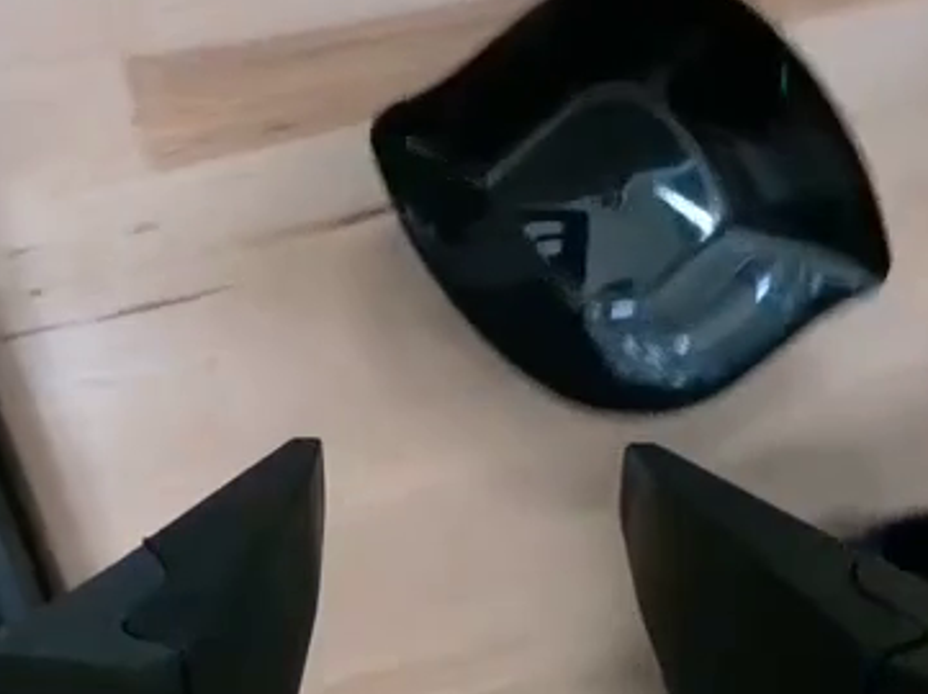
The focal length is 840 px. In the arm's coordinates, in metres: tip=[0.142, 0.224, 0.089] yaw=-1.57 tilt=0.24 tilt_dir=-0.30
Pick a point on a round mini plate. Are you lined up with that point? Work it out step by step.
Round mini plate: at (631, 186)
Where the gripper would land: (429, 378)
Gap right in the picture ~ 0.046 m
Gap up in the picture ~ 0.045 m
Picture right, in the arm's axes = (cos(yaw), sin(yaw)) = (cos(-1.57), sin(-1.57)) = (0.001, -1.000)
Picture up, in the arm's axes = (-sin(yaw), cos(yaw)) = (1.000, 0.001)
Move = gap right * picture right + gap up * picture up = 0.046 * (0.001, -1.000) + 0.045 * (1.000, 0.001) = (0.045, -0.046) m
Goal = tip + move = (0.142, 0.224) + (0.045, -0.046) = (0.187, 0.178) m
Distance to move = sqrt(0.045**2 + (-0.046)**2) = 0.064 m
Lined up (within 0.02 m)? 0.064 >= 0.02, so no
